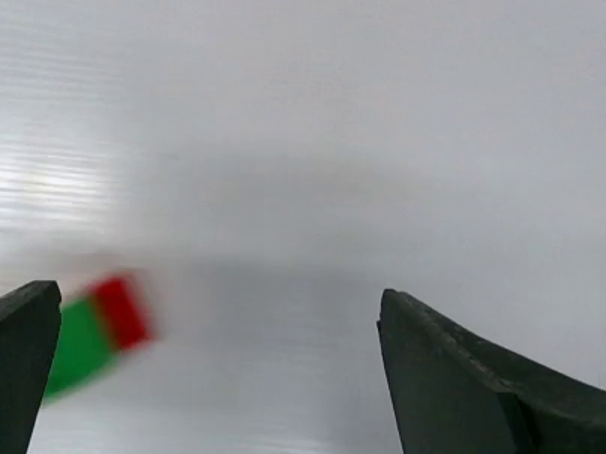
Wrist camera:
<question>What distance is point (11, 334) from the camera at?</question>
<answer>In this image, the depth of point (11, 334) is roughly 4.5 inches.</answer>
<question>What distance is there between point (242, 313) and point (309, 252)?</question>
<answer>Measured in 3D, the distance from point (242, 313) to point (309, 252) is 1.7 inches.</answer>
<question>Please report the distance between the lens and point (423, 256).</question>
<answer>Relative to the camera, point (423, 256) sits at a depth of 11.5 inches.</answer>
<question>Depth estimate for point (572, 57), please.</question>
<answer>Seen from the camera, point (572, 57) lies at a depth of 12.2 inches.</answer>
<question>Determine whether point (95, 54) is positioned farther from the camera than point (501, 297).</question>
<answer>No.</answer>
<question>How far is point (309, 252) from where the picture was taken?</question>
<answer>The camera sees point (309, 252) at a depth of 10.9 inches.</answer>
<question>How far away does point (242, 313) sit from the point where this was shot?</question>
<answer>Along the camera's viewing axis, point (242, 313) is 10.6 inches out.</answer>
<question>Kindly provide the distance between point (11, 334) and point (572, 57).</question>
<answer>The distance of point (11, 334) from point (572, 57) is about 11.6 inches.</answer>
